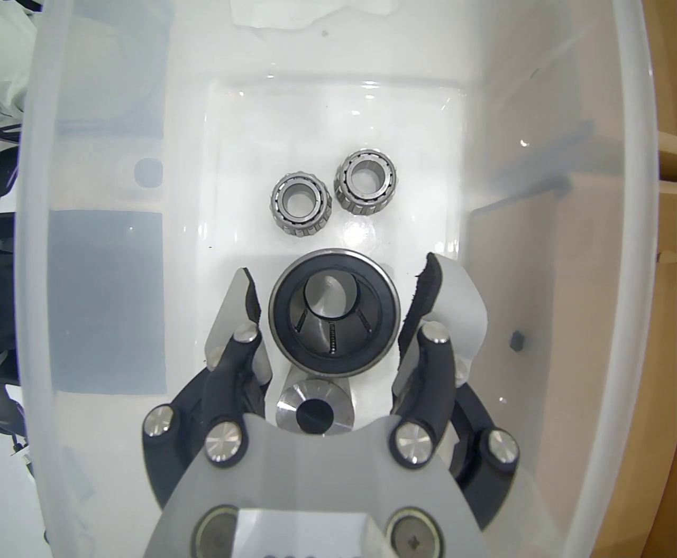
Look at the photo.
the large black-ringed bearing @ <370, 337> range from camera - 10.3 cm.
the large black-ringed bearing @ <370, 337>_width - 5.2 cm.
